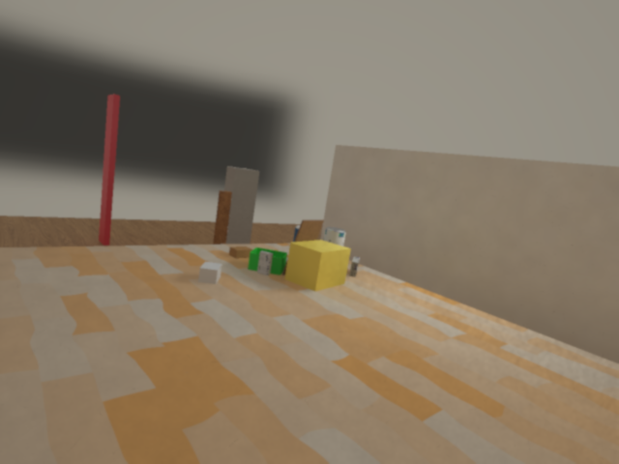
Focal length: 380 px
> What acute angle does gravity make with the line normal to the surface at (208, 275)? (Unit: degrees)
90
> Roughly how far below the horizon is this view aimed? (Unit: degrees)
9
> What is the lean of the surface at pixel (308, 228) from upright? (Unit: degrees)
14
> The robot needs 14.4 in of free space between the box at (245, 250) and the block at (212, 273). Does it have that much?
no
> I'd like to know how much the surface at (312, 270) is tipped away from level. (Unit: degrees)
90
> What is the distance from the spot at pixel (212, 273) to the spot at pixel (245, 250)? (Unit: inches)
10.8
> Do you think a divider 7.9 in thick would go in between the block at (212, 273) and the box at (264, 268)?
no
